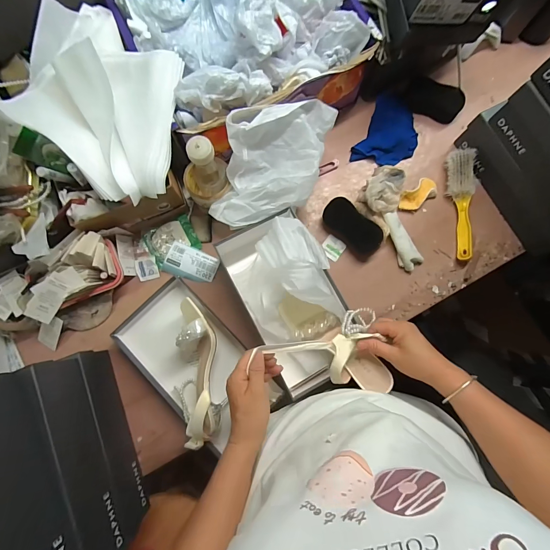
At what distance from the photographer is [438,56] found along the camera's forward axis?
60.9 cm

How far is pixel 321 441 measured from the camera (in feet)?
1.077

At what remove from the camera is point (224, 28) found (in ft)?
1.817

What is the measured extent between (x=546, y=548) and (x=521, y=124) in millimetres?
587

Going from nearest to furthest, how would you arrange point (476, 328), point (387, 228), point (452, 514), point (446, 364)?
point (452, 514) → point (446, 364) → point (387, 228) → point (476, 328)

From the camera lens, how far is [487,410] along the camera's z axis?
363 mm

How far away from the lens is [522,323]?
0.965 m

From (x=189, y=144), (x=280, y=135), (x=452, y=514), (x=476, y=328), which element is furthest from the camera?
(x=476, y=328)

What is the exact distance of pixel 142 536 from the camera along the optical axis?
1.750ft

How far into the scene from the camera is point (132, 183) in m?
0.496

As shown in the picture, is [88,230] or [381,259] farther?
[381,259]

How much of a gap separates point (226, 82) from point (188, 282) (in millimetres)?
361

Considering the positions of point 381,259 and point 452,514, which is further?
point 381,259

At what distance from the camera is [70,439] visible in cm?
42.0

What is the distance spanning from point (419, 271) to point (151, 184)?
0.531m

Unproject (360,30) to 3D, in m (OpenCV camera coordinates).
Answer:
(0.148, -0.424, 0.524)

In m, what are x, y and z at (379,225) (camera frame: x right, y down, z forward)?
(0.207, -0.099, 0.601)

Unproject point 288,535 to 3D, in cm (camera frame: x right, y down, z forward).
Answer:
(1.0, 19.0, 22.1)

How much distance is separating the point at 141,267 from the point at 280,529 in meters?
0.514

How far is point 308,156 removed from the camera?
52.8cm

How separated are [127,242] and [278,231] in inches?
12.60

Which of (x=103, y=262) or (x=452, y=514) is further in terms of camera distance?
(x=103, y=262)

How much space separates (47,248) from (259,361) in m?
0.404
